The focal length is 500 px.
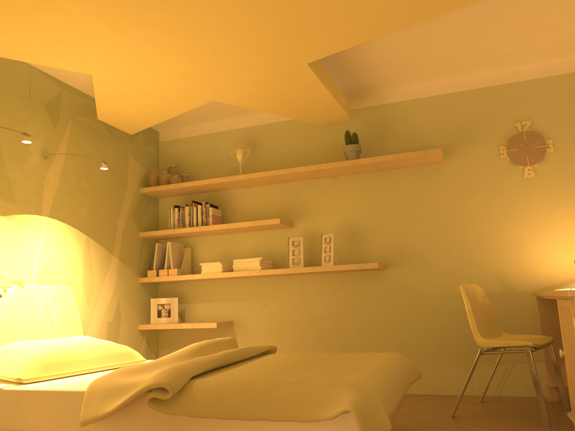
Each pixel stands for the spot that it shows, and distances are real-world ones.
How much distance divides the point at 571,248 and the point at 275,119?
8.35 ft

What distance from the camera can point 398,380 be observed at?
2220mm

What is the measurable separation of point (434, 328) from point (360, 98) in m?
1.96

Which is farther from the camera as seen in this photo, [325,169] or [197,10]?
[325,169]

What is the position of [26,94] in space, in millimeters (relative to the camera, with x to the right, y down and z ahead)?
(-1768, -824, 3375)

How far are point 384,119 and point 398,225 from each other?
0.89 metres

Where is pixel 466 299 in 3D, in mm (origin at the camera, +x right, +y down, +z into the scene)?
(1102, 519, 3059)

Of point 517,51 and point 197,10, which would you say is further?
point 517,51

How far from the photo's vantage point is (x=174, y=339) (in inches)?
176

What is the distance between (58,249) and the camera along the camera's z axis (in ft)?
11.5

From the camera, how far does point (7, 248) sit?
3117 mm

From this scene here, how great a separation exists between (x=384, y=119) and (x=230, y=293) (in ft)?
6.48

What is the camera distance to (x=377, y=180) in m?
4.05

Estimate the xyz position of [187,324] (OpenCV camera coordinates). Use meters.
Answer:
(-0.82, 0.90, 4.10)

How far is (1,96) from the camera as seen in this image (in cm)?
318

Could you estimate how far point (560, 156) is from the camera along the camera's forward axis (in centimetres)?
362

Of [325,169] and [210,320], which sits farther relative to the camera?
[210,320]

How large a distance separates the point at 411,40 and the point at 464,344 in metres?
2.19

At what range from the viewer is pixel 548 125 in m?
3.67

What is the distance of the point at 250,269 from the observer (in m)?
4.04

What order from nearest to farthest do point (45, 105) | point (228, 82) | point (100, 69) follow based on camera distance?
point (100, 69) < point (228, 82) < point (45, 105)

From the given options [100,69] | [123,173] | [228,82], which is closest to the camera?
[100,69]

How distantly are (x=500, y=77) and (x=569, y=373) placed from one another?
7.63ft
